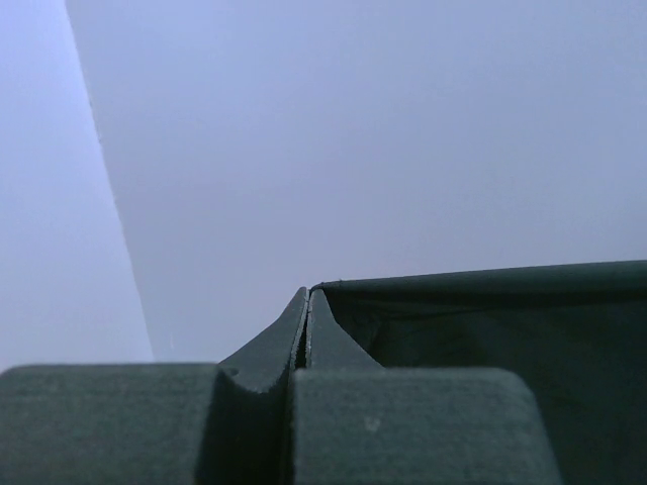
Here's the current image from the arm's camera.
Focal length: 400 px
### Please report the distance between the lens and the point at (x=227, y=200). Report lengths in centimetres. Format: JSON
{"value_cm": 63.9}

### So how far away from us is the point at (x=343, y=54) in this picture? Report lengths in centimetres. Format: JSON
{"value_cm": 53.7}

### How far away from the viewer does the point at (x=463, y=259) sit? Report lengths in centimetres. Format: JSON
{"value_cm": 71.0}

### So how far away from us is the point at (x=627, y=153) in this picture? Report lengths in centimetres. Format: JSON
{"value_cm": 62.1}

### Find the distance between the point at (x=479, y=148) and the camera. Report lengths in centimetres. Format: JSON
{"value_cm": 61.1}

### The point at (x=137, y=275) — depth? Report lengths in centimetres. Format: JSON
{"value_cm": 70.2}

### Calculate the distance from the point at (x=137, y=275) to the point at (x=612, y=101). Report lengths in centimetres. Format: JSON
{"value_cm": 81.3}

